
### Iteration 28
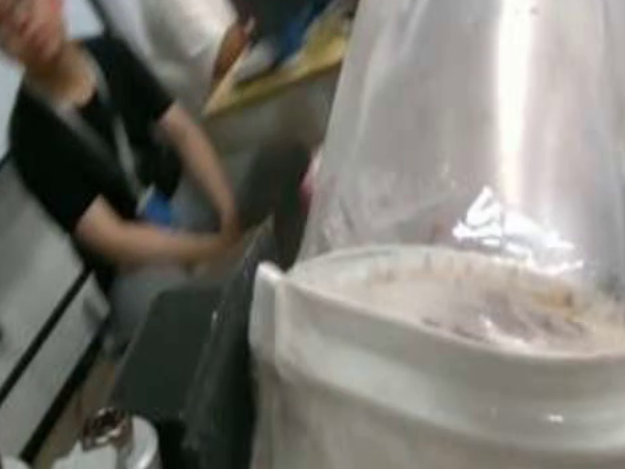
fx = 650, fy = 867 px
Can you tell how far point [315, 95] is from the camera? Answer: 142 cm
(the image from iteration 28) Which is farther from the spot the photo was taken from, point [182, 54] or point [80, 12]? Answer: Point [80, 12]
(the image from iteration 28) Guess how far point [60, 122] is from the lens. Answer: 163 cm

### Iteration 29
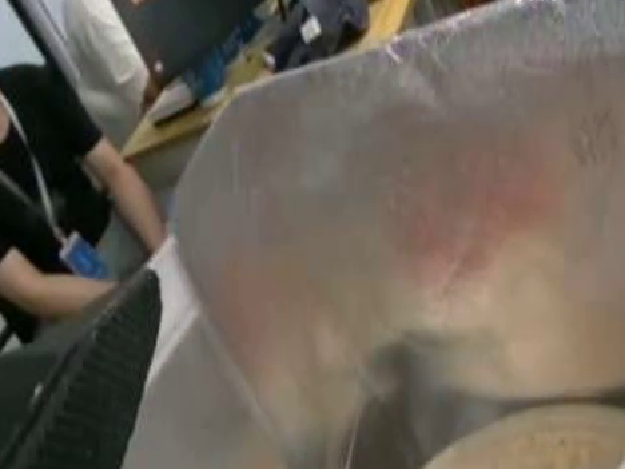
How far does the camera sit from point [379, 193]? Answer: 37 cm
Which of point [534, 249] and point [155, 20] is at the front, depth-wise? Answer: Point [534, 249]
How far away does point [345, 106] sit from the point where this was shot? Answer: 35 cm

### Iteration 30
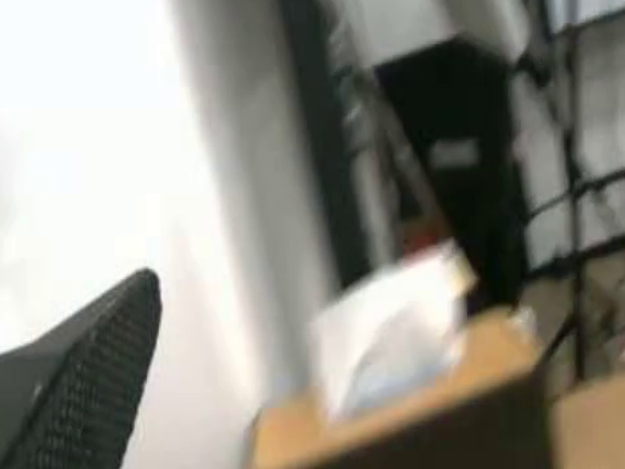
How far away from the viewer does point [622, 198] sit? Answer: 254 cm
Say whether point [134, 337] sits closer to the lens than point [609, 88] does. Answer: Yes
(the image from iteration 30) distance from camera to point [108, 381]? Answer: 10 cm
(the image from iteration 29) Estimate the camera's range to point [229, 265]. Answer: 38 cm
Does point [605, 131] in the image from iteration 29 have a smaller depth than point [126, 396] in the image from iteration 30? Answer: No
